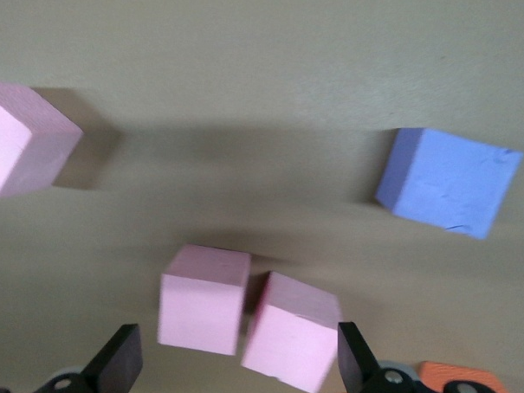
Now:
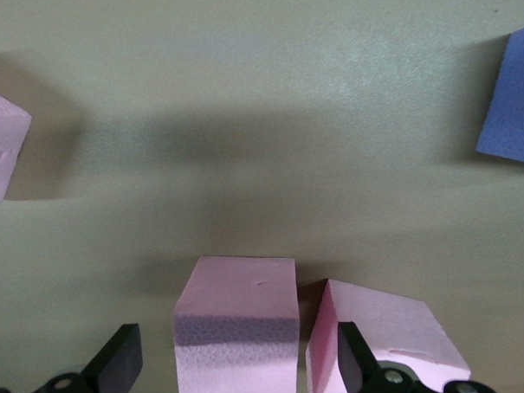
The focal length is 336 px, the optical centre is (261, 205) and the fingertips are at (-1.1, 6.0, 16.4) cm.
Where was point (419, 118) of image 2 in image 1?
[341, 170]
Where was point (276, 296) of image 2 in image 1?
[232, 273]
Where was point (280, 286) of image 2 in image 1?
[236, 268]
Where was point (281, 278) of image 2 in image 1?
[238, 263]
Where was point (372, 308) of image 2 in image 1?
[296, 292]
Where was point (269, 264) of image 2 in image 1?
[232, 255]
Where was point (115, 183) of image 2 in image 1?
[135, 182]
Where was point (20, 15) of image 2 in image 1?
[88, 65]
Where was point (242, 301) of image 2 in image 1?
[209, 273]
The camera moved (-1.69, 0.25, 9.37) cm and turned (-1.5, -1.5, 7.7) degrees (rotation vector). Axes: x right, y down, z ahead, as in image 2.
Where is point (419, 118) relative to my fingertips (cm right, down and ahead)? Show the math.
Same point in image 1: (341, 170)
Lens distortion: small
Without the rotation = (341, 170) rotated by (1.5, 1.5, -7.7) degrees = (345, 150)
Parallax in x = 345 − 419 = -74 px
Pixels from centre = 345 − 261 = 84 px
Depth = (focal length × move right − pixels from centre × move ahead) / parallax = (336 × (-1.69) − 84 × 9.37) / (-74) = (-567.84 − 787.08) / (-74) = -1354.92 / (-74) = 18.3 cm
Right of the camera = (x − centre x) × depth / focal length = (419 − 261) × 18.3 / 336 = 8.6 cm
Down from the camera = (y − centre y) × depth / focal length = (118 − 205) × 18.3 / 336 = -4.7 cm
From the fingertips = (right, down, depth) − fingertips = (8.6, -4.7, 18.3) − (-1.1, 6.0, 16.4) = (9.7, -10.7, 1.9) cm
Between the fingers? no
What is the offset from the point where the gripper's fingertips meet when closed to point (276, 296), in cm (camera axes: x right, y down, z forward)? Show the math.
Same point in image 1: (232, 273)
Lens distortion: small
Without the rotation = (232, 273) rotated by (1.5, 1.5, -7.7) degrees = (250, 266)
Parallax in y = 266 − 296 = -30 px
Pixels from centre = 266 − 205 = 61 px
Depth = (focal length × move down − pixels from centre × move ahead) / parallax = (336 × 0.25 − 61 × 9.37) / (-30) = (84 − 571.57) / (-30) = -487.57 / (-30) = 16.3 cm
Right of the camera = (x − centre x) × depth / focal length = (276 − 261) × 16.3 / 336 = 0.7 cm
Down from the camera = (y − centre y) × depth / focal length = (296 − 205) × 16.3 / 336 = 4.4 cm
From the fingertips = (right, down, depth) − fingertips = (0.7, 4.4, 16.3) − (-1.1, 6.0, 16.4) = (1.8, -1.6, -0.1) cm
Between the fingers? maybe
